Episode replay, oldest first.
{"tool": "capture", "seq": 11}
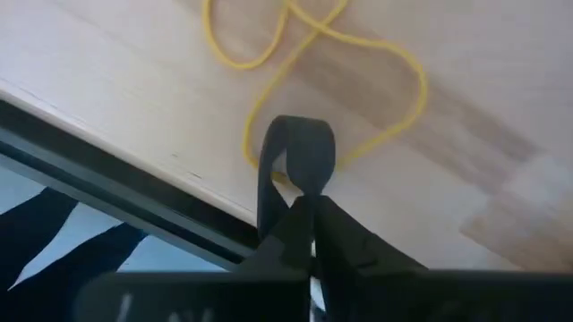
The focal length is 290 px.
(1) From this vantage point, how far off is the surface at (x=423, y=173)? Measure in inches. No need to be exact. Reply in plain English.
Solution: I'd say 5 inches.
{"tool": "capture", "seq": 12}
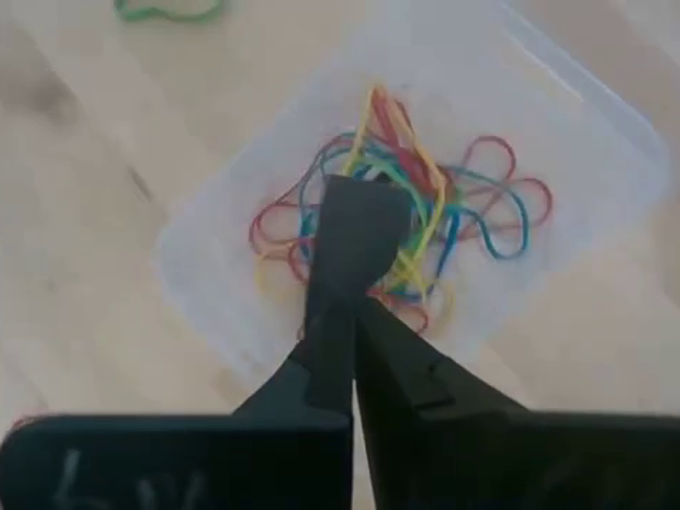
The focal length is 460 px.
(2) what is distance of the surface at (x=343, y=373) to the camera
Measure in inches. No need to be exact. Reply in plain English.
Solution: About 3 inches.
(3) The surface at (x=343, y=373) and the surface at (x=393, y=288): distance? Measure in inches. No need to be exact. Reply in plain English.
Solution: Straight line: 8 inches.
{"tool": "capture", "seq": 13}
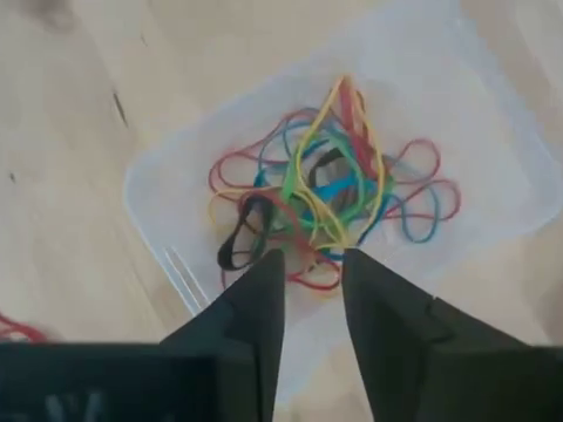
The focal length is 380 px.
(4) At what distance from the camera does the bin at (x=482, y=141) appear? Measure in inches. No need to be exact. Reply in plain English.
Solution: 11 inches or so.
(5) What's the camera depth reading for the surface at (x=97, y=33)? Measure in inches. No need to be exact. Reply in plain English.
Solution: Looks like 10 inches.
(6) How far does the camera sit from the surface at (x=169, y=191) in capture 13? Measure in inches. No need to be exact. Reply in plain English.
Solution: The depth is 10 inches.
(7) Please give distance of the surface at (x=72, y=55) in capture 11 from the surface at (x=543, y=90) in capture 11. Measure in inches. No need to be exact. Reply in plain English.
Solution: Straight line: 7 inches.
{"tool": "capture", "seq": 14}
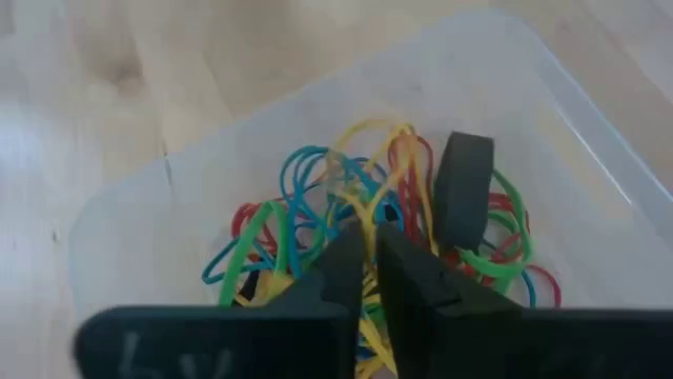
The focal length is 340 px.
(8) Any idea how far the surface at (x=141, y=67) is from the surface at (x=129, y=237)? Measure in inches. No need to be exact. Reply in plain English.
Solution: Looks like 5 inches.
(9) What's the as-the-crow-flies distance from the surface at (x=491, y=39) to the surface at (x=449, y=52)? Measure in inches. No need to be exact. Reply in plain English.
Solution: About 1 inch apart.
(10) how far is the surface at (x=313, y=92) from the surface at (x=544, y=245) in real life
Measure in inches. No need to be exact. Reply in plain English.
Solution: About 6 inches.
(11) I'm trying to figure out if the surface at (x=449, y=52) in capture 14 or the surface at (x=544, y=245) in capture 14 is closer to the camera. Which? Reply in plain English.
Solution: The surface at (x=544, y=245) in capture 14 is the nearer one.
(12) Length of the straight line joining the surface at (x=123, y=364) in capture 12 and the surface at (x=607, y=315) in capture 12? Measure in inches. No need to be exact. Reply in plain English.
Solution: Approximately 11 inches.
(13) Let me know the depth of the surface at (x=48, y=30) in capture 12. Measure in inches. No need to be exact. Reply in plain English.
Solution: The surface at (x=48, y=30) in capture 12 sits about 11 inches away.
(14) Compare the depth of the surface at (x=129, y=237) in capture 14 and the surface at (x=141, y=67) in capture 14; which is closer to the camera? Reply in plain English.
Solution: The surface at (x=129, y=237) in capture 14.
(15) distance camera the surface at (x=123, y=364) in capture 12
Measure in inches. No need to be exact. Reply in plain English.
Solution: Maybe 11 inches.
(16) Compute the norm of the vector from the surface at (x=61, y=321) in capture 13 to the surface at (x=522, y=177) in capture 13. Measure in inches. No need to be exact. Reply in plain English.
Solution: Estimated: 13 inches.
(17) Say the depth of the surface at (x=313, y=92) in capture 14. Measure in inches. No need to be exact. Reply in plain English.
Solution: Maybe 9 inches.
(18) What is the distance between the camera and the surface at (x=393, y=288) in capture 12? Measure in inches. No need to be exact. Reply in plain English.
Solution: It's roughly 10 inches from the lens.
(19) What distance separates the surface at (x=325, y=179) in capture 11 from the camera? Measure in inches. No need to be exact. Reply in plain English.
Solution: About 5 inches from the camera.
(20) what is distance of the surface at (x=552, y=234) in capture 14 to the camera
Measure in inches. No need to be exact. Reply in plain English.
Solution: I'd say 7 inches.
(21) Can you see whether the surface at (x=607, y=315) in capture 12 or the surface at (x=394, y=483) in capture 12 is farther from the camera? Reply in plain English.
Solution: Farther: the surface at (x=607, y=315) in capture 12
